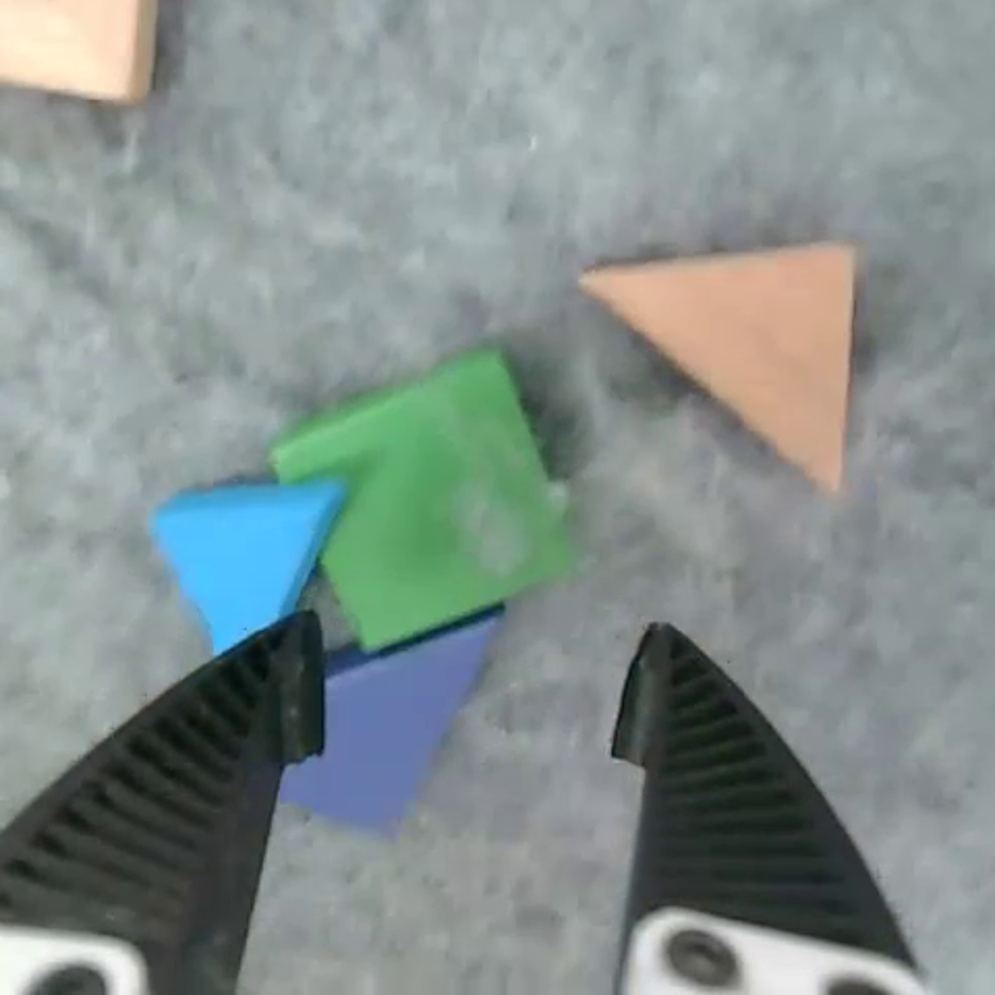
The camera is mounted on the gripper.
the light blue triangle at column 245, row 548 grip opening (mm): 20
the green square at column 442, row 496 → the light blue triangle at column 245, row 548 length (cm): 3.0
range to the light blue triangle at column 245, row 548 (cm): 13.7
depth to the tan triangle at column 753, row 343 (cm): 12.8
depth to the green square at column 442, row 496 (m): 0.138
